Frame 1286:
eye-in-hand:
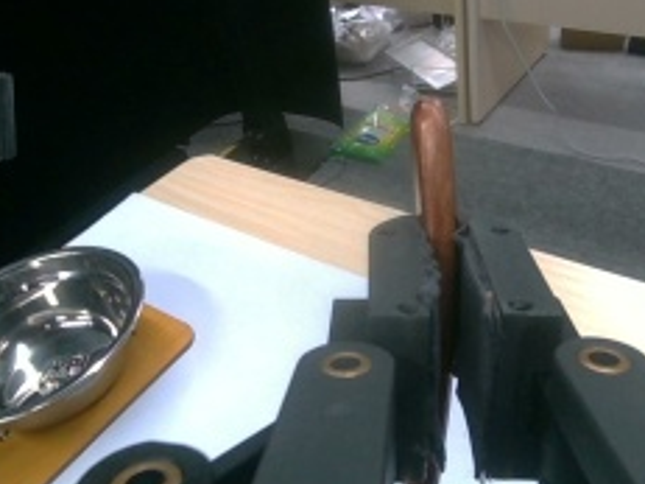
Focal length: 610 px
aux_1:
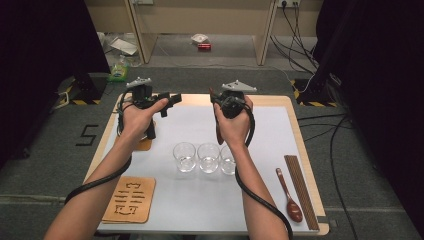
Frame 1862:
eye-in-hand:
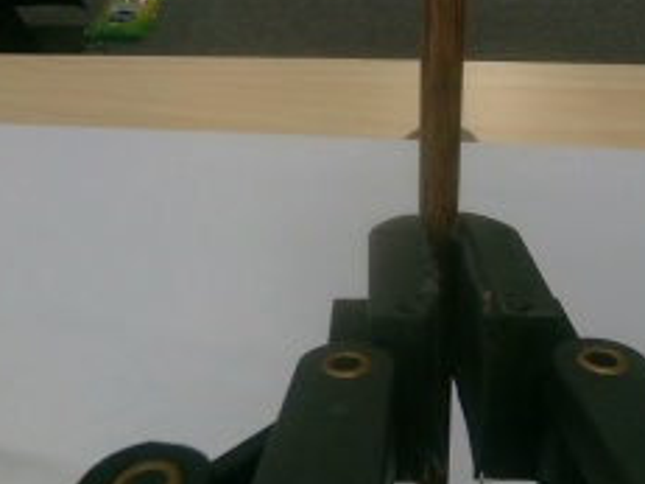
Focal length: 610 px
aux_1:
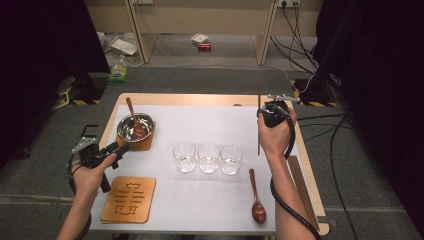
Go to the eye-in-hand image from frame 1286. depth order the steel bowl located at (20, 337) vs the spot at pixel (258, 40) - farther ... The spot at pixel (258, 40)
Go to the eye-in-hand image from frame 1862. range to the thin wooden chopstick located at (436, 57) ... 0.09 m
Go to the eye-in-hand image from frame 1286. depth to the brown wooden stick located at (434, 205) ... 0.08 m
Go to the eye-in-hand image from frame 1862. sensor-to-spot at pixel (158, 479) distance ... 0.06 m
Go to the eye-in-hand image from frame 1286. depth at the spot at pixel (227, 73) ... 1.65 m
